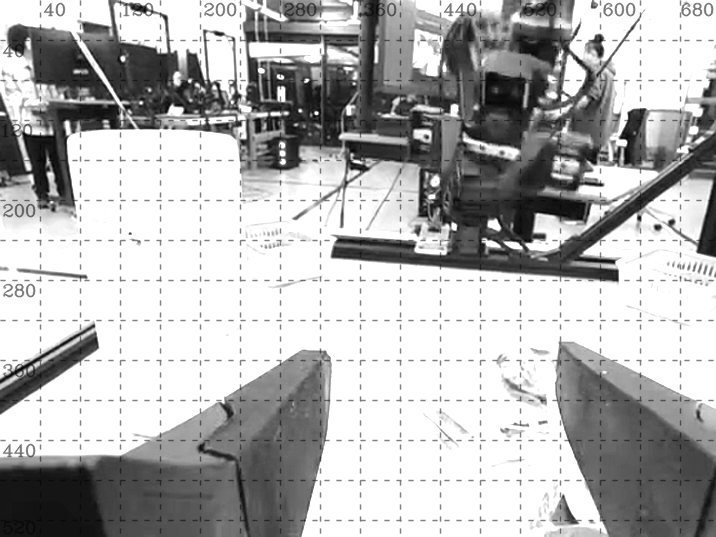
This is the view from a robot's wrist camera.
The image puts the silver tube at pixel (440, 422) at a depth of thirty-eight centimetres.
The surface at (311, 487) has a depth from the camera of nine centimetres.
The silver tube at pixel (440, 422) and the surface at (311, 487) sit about thirty-one centimetres from each other.
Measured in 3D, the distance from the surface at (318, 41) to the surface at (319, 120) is seventy-five centimetres.
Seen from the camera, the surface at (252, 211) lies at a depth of three hundred ninety centimetres.
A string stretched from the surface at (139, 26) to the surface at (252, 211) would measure two hundred thirty-four centimetres.
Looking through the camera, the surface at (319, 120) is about five hundred two centimetres away.
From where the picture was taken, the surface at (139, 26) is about four hundred seventy centimetres away.
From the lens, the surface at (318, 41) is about four hundred eighty-one centimetres away.
